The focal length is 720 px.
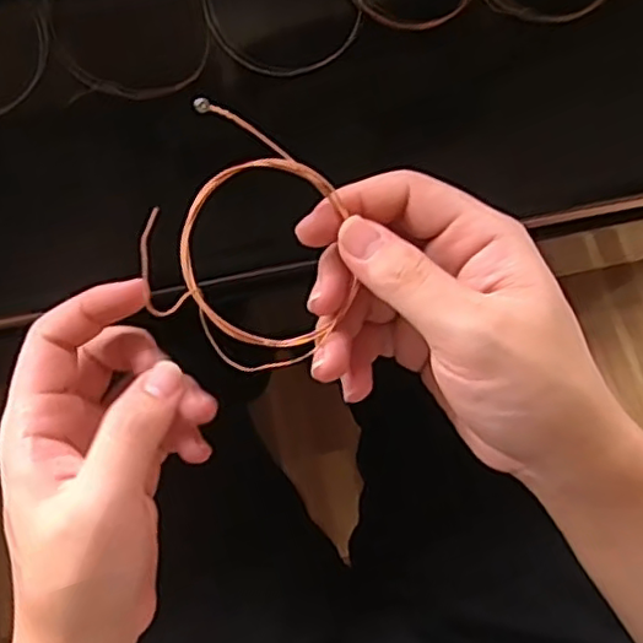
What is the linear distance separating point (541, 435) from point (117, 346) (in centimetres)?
16.5

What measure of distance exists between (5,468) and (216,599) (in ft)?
0.78

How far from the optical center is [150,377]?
0.843ft

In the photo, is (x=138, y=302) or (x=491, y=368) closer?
(x=491, y=368)

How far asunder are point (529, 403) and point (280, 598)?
29.1 cm

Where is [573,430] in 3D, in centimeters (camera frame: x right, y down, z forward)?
(8.3, 3.6, 23.9)

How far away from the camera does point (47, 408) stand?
0.864ft

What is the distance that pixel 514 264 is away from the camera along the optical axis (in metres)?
0.24

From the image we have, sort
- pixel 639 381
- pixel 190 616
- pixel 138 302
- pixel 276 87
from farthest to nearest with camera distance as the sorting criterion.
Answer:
1. pixel 639 381
2. pixel 276 87
3. pixel 190 616
4. pixel 138 302

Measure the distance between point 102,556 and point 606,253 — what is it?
3.485ft

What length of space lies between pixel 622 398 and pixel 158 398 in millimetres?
991

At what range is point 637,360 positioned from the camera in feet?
3.63

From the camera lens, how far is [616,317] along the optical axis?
3.716 feet

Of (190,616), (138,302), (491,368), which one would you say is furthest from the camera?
(190,616)

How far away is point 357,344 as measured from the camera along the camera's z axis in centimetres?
27.9

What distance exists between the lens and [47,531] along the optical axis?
0.778 feet

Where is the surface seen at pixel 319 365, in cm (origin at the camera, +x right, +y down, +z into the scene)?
(-0.1, 1.5, 25.7)

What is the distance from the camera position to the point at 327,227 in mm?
251

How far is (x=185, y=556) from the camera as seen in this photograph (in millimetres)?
467

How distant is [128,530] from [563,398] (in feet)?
0.49

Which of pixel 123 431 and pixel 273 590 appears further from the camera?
pixel 273 590

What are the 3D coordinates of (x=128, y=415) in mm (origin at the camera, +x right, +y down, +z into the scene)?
(-65, 31, 242)

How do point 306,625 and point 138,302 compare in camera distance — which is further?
point 306,625
